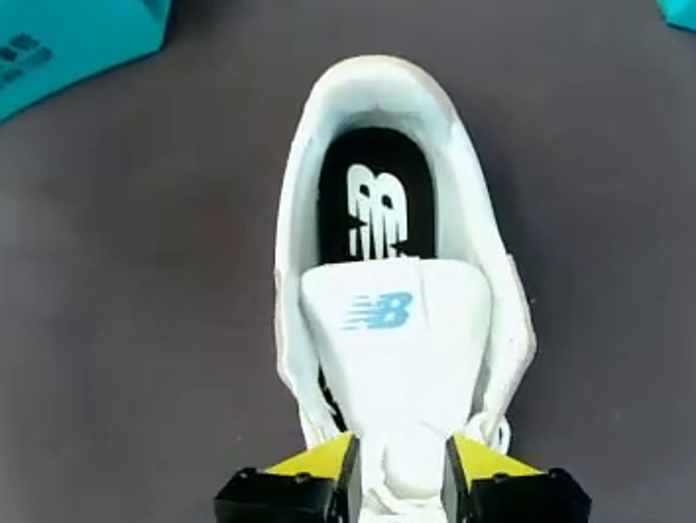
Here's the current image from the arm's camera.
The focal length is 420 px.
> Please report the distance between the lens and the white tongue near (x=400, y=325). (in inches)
about 6.0 in
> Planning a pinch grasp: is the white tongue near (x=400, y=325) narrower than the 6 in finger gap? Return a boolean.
true
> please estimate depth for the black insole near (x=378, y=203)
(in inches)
about 6.7 in
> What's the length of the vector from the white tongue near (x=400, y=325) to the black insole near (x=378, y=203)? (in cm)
about 5.4 cm
